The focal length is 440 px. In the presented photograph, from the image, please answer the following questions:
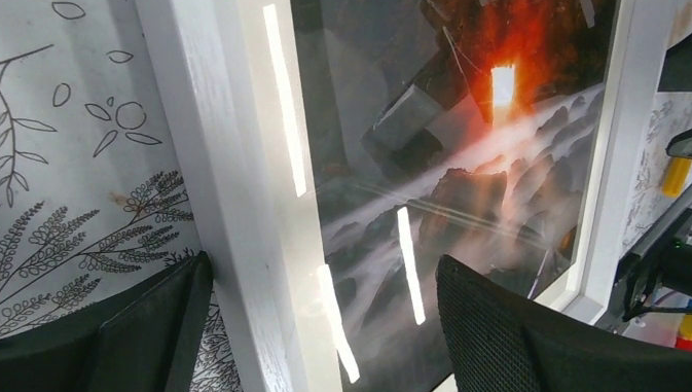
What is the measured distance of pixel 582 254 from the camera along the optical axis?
1.320ft

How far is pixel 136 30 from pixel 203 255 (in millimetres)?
69

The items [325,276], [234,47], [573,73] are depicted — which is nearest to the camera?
[234,47]

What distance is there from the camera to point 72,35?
107mm

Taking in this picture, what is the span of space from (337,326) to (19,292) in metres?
0.124

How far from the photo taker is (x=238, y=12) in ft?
0.395

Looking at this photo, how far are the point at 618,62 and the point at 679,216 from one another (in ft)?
1.310

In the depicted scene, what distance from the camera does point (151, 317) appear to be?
9.8 cm

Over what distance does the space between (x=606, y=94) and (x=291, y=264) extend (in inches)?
11.18

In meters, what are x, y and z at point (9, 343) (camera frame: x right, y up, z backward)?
(-0.058, -0.025, -0.072)

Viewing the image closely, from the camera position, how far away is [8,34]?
9.9 cm

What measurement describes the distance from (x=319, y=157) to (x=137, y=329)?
9.1 cm

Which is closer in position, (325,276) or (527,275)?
(325,276)

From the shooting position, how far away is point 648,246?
542mm

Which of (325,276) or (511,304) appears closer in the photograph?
(511,304)

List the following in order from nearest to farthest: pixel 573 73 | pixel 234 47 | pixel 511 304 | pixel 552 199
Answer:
pixel 511 304
pixel 234 47
pixel 573 73
pixel 552 199

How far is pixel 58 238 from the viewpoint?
4.63 inches

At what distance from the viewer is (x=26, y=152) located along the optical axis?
10.7cm

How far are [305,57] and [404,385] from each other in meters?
0.193

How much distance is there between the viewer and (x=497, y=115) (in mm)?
239

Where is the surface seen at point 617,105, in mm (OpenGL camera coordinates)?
(206, 69, -345)

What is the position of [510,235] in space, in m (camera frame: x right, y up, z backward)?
(0.107, -0.026, -0.292)

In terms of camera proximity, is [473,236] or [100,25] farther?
[473,236]
